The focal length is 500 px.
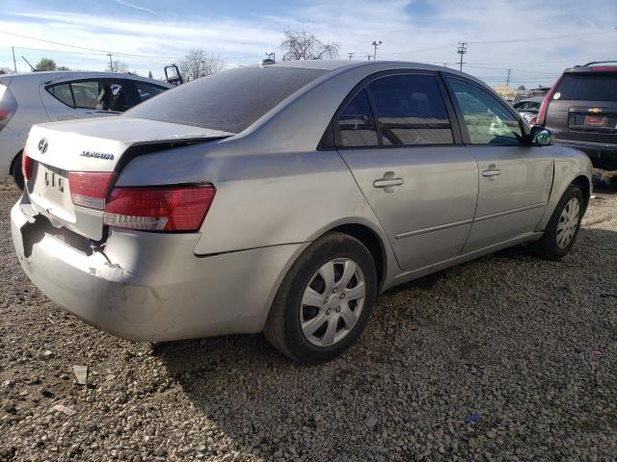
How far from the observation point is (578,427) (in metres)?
2.26

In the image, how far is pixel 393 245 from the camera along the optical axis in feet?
9.43

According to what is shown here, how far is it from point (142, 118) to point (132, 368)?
1.37 m

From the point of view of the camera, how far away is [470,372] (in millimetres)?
2668

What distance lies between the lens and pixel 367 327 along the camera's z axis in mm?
3143

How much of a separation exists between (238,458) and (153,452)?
346 millimetres

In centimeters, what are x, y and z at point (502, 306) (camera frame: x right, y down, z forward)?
(135, 53, 351)

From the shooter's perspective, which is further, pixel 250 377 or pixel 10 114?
pixel 10 114

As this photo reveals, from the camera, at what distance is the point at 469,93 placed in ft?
11.5

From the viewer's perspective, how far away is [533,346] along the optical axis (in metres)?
2.96

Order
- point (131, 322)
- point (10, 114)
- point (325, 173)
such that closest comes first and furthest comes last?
point (131, 322) → point (325, 173) → point (10, 114)

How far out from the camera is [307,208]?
236 centimetres

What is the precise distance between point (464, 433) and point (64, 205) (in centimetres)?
207

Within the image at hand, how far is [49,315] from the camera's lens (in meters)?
3.15

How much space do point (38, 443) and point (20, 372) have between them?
603 mm

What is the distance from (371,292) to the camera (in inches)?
111

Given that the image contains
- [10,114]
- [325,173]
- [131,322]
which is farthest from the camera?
[10,114]

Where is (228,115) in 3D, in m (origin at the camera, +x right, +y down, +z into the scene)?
(-0.40, -0.58, 2.54)

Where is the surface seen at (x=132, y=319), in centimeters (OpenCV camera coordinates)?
(-72, 36, 206)

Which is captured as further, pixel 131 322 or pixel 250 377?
pixel 250 377

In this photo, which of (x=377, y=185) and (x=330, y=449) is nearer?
(x=330, y=449)

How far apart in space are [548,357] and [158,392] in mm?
2113

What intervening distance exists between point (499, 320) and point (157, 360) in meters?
2.15
